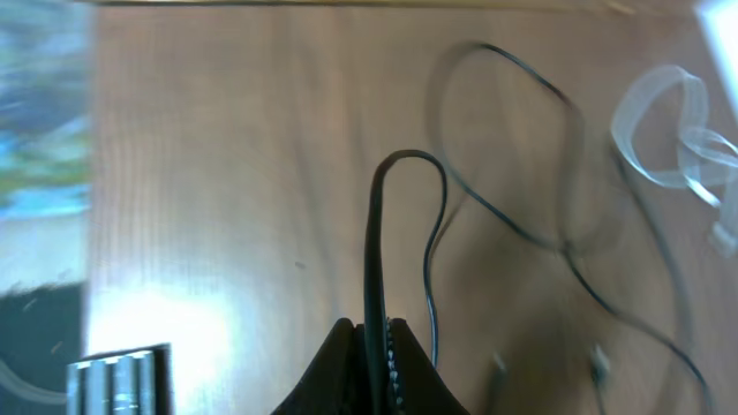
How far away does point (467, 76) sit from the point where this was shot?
It's 17.7 in away.
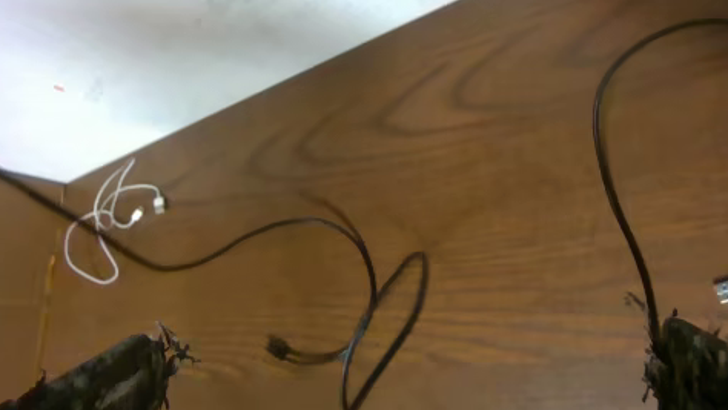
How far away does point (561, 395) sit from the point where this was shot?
It's 14.4 in away.
